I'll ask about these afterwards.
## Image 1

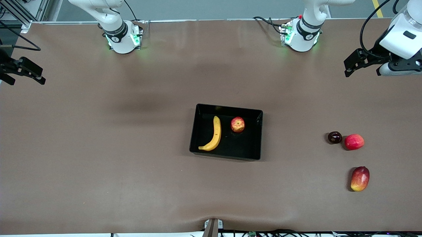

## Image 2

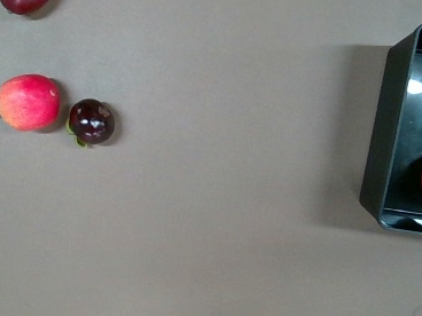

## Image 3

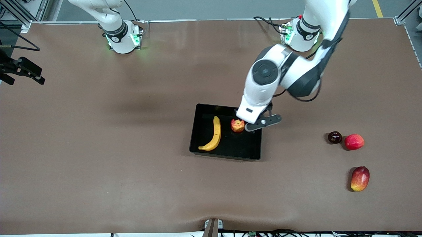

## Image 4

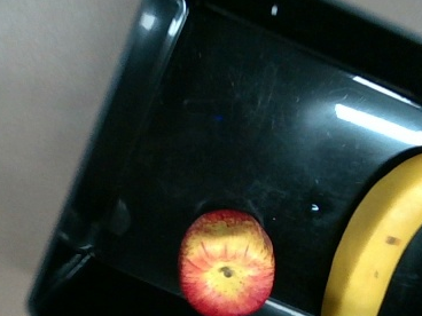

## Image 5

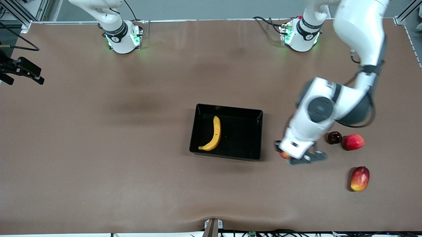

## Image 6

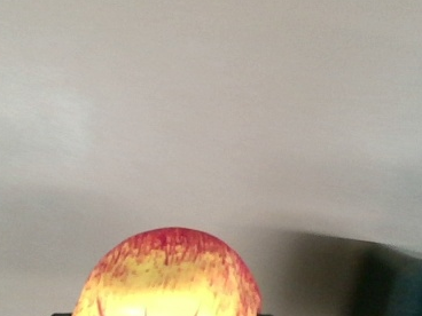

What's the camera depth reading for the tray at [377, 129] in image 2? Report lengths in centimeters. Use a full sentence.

The tray at [377, 129] in image 2 has a depth from the camera of 60.5 cm.

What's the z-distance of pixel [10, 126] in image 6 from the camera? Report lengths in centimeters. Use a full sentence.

Pixel [10, 126] in image 6 has a depth from the camera of 34.4 cm.

